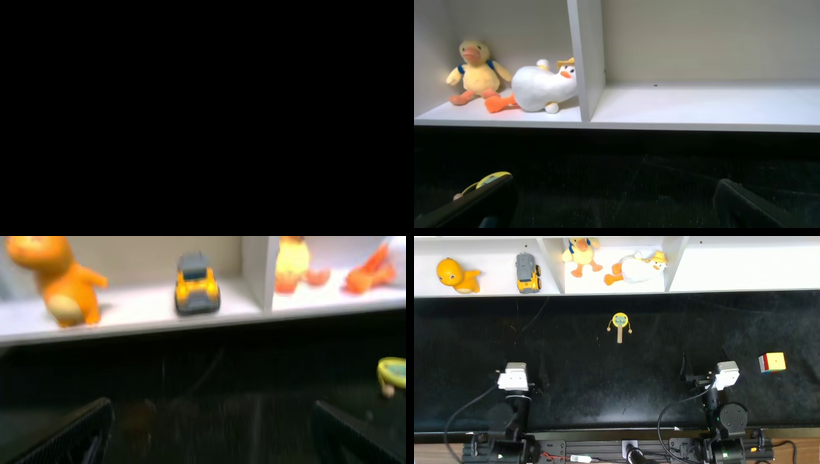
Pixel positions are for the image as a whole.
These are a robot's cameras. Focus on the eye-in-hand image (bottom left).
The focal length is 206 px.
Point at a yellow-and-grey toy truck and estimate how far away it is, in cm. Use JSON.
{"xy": [197, 290], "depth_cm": 27.1}
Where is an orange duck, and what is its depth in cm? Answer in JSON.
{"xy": [57, 280], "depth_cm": 26.7}
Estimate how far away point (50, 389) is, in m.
0.35
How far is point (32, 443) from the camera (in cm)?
6.3
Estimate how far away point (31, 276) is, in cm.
44.5
